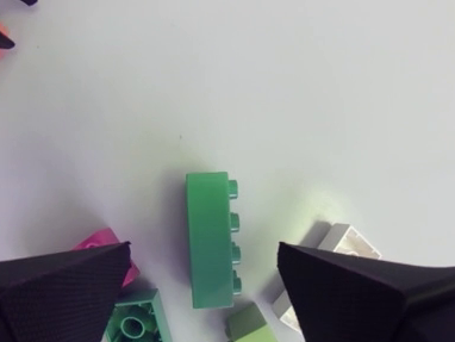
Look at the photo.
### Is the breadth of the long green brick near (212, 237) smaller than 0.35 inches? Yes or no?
No.

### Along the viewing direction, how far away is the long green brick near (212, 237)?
0.118 metres.

